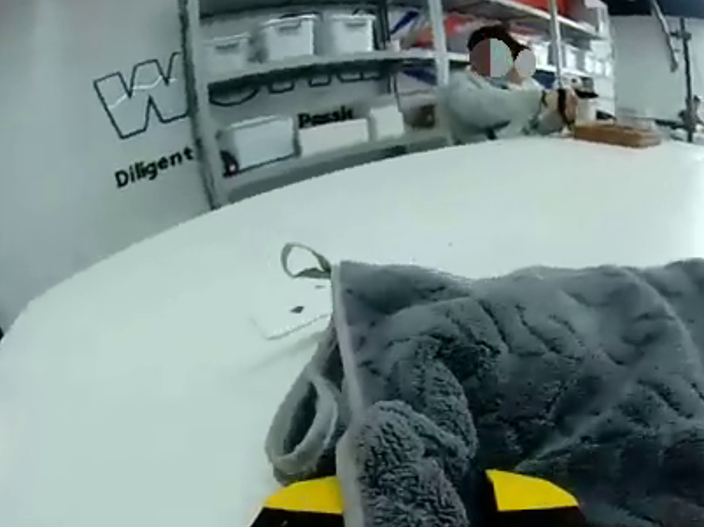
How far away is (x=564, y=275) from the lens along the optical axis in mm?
134

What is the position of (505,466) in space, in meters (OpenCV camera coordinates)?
(0.046, 0.062, 0.095)

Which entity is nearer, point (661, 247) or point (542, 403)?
point (542, 403)

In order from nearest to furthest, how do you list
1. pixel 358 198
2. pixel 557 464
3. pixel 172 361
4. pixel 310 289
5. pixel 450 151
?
1. pixel 557 464
2. pixel 172 361
3. pixel 310 289
4. pixel 358 198
5. pixel 450 151

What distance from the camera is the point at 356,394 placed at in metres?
0.108

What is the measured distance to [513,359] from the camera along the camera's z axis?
0.360 feet

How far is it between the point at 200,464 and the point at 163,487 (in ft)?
0.081

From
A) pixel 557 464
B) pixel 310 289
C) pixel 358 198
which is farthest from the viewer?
pixel 358 198

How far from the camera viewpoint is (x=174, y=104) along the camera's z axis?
6.682ft

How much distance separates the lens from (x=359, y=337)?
5.05 inches

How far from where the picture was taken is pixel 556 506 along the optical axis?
6.3 cm

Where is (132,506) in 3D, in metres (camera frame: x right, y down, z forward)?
(-0.118, 0.112, 0.133)

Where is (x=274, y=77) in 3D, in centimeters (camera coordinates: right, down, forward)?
(-56.6, -125.7, 227.2)

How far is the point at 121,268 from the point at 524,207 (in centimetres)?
62.1

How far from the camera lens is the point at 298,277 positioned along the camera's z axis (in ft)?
1.062

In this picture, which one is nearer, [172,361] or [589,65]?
[172,361]

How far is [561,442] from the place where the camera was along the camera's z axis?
9.3cm

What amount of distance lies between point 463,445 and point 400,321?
0.052m

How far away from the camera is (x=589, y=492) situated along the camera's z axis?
7.8 centimetres

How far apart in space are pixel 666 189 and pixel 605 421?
575mm

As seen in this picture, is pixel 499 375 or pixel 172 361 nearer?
pixel 499 375

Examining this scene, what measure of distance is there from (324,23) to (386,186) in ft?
5.697

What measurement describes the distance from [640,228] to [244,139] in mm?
2018
